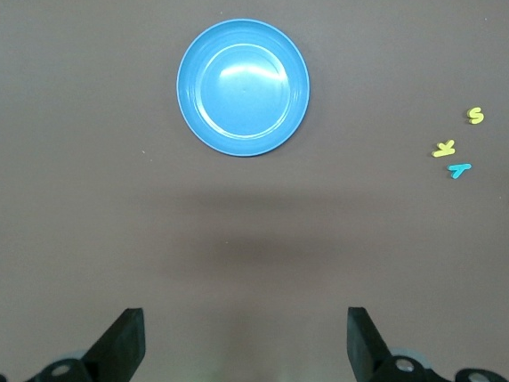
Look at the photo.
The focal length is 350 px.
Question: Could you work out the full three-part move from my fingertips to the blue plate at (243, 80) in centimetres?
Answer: Left 2.9 centimeters, up 18.8 centimeters and forward 37.9 centimeters

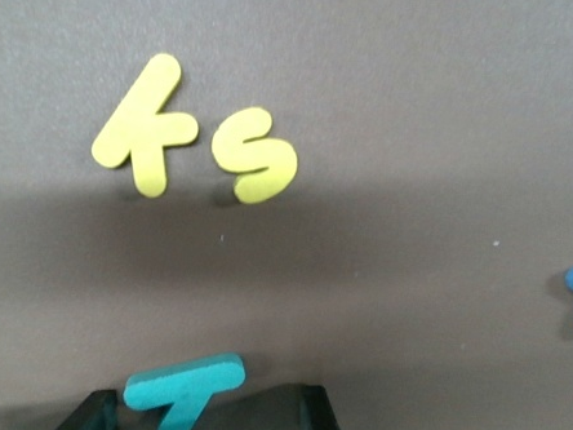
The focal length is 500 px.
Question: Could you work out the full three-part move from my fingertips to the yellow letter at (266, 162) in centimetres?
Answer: Right 1.8 centimeters, up 8.0 centimeters and back 2.1 centimeters

